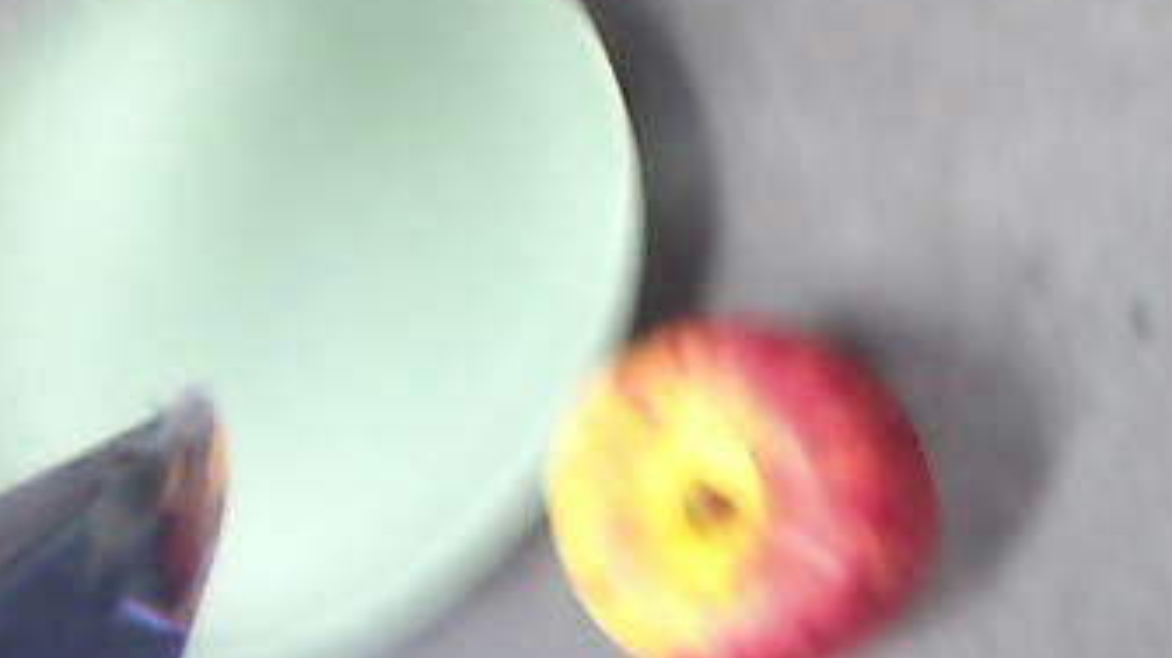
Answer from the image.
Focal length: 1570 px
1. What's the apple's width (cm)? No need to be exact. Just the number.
7
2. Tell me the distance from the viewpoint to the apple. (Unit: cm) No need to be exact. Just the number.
28
